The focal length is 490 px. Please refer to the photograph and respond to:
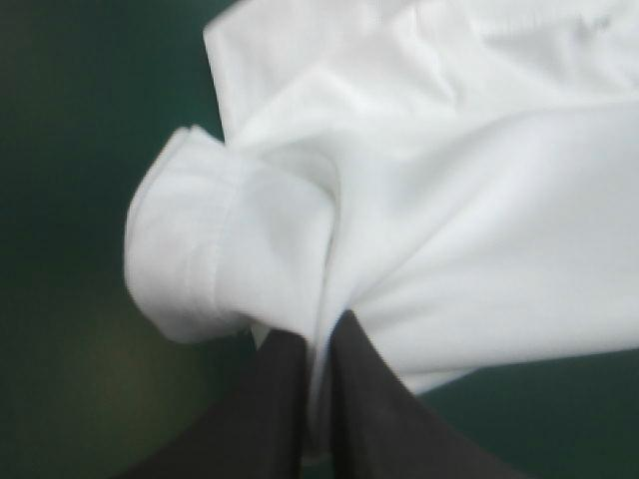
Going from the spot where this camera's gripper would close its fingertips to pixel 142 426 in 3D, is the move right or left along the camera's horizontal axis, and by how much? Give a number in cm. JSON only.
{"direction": "left", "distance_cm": 10.0}

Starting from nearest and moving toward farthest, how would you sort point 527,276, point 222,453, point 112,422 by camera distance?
point 222,453 → point 527,276 → point 112,422

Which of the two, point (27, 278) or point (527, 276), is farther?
point (27, 278)

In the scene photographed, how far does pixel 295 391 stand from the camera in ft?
0.28

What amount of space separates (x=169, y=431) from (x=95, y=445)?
0.146 ft

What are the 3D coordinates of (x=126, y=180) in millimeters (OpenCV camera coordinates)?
(-110, -20, 289)

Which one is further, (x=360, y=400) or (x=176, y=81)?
(x=176, y=81)

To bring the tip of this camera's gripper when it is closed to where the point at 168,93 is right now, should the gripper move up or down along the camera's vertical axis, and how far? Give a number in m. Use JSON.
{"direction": "up", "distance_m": 0.103}

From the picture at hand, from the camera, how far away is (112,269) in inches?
11.33

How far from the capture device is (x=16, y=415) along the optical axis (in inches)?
11.34

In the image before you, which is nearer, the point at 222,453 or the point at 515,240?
the point at 222,453

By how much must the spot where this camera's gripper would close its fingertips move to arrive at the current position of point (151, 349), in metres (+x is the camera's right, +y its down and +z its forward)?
(-0.096, 0.046, 0.164)

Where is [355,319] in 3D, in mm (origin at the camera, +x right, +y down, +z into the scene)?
(9, 23, 109)

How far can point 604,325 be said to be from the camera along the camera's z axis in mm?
195

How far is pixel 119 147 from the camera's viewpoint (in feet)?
0.95

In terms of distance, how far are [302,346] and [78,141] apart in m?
0.25

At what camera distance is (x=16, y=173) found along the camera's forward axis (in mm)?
292

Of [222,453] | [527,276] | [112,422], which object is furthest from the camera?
[112,422]

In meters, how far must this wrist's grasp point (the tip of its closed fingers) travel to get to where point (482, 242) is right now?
0.11

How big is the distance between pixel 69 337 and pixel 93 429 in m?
0.05

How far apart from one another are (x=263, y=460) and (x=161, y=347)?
241 mm

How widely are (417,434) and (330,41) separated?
20.9 centimetres

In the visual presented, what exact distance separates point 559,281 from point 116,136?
244mm

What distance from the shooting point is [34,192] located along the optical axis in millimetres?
292

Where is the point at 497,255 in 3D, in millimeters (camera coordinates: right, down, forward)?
(75, 17, 203)

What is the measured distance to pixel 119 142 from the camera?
0.29m

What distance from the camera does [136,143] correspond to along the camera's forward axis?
290 millimetres
